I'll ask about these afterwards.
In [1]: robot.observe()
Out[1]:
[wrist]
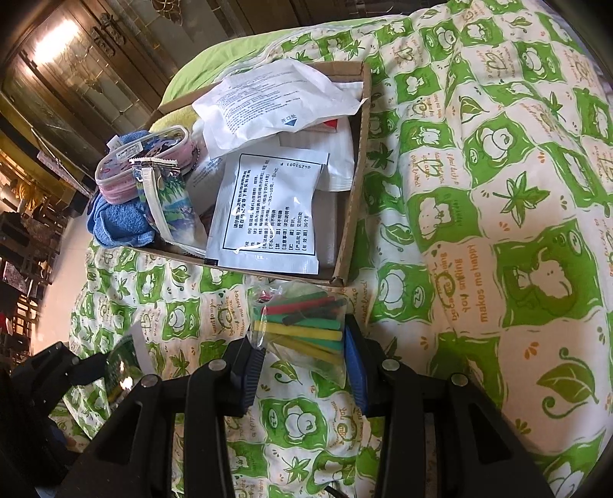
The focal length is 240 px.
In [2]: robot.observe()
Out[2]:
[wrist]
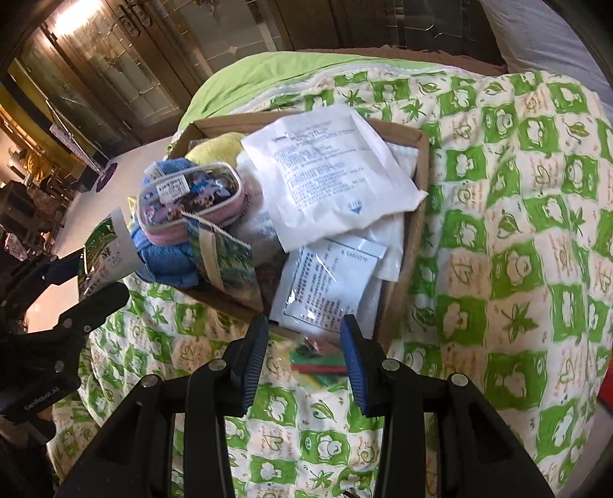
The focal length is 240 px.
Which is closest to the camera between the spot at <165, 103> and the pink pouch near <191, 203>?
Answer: pink pouch near <191, 203>
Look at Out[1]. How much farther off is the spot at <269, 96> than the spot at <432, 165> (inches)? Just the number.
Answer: 0.8
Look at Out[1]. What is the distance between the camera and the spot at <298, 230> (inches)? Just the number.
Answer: 5.3
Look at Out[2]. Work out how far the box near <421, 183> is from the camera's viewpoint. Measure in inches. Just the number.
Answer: 6.5
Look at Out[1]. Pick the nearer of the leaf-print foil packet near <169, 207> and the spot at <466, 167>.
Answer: spot at <466, 167>
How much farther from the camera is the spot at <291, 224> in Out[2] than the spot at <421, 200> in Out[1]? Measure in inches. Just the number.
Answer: 1.6
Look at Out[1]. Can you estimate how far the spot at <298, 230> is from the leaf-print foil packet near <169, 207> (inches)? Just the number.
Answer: 3.8
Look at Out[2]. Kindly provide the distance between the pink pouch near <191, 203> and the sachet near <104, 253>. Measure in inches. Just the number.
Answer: 3.5
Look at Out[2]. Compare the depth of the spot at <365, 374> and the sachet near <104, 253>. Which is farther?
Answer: sachet near <104, 253>
